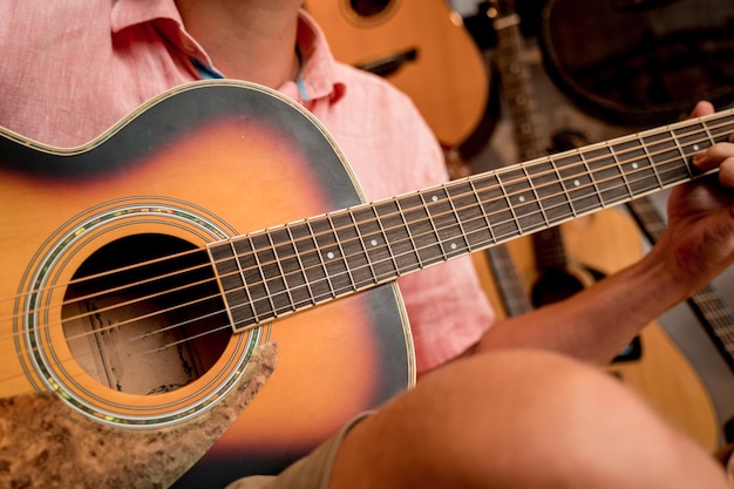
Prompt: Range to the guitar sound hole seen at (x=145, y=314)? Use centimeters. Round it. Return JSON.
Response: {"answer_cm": 70}

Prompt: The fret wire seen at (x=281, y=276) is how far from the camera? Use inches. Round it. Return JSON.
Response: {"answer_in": 27}

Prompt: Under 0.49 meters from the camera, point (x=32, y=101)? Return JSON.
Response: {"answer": false}

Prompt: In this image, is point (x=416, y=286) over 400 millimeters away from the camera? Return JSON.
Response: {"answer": true}

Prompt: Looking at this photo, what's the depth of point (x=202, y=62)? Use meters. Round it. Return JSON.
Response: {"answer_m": 0.78}

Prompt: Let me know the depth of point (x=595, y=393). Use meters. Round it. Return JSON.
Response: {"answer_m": 0.51}

